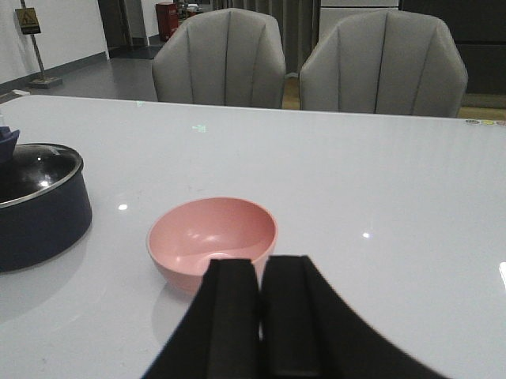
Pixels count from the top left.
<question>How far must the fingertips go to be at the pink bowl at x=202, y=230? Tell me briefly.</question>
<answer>About 34.2 cm from the pink bowl.</answer>
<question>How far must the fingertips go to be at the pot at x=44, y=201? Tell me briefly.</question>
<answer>About 38.9 cm from the pot.</answer>
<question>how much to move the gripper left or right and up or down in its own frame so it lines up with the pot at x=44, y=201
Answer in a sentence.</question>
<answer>It's 23.1 cm to the left and 10.2 cm down in the gripper's frame.</answer>
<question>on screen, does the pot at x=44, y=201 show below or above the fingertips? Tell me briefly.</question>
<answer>The pot at x=44, y=201 appears above the fingertips in the photo.</answer>
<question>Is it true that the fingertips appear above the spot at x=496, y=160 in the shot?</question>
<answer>No.</answer>
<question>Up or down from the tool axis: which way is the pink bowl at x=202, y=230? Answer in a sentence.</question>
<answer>Shift down.</answer>
